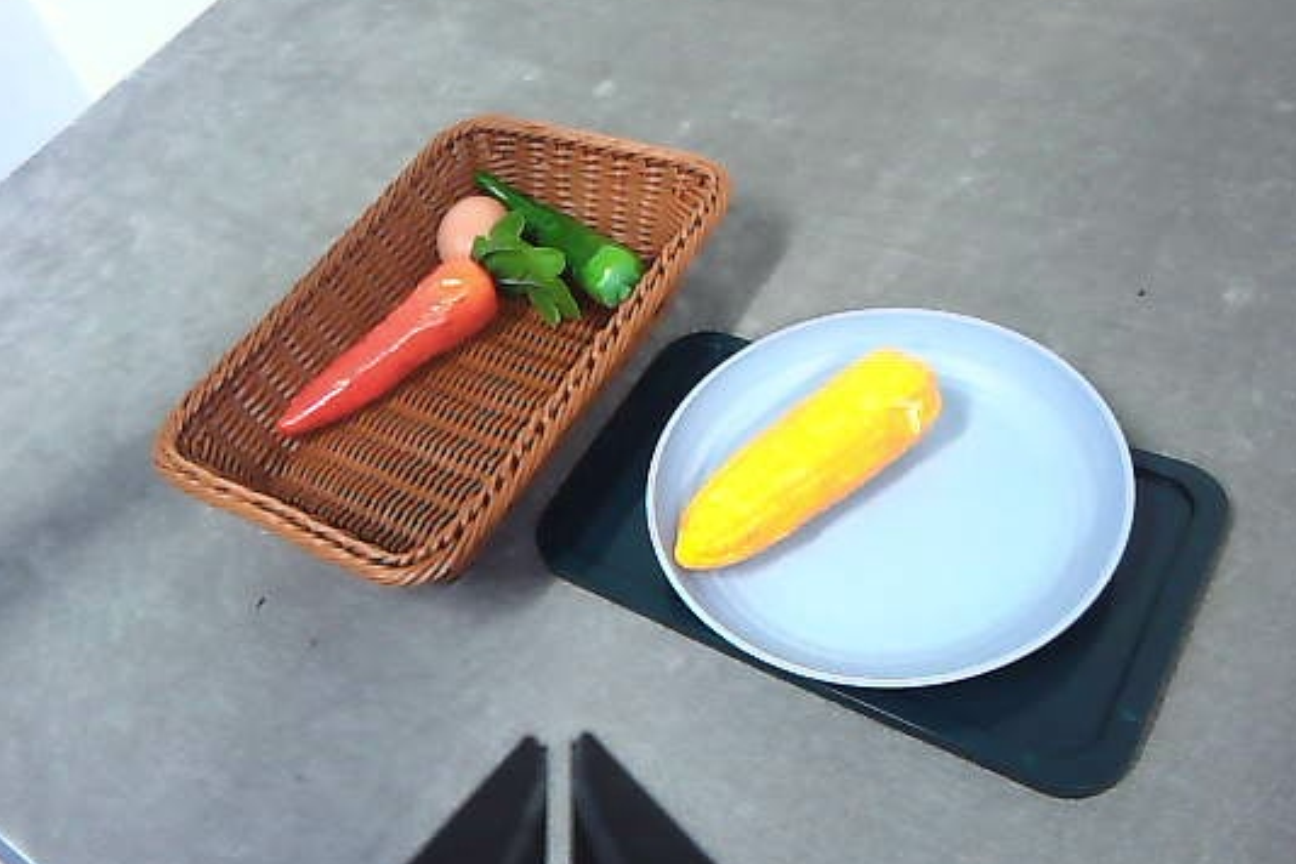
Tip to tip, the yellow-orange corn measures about 137 mm.
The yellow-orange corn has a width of 44 mm.
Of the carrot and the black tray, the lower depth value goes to the black tray.
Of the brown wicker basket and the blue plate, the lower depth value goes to the blue plate.
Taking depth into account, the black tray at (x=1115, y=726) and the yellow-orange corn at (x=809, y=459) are 152 mm apart.
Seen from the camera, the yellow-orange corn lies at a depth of 461 mm.
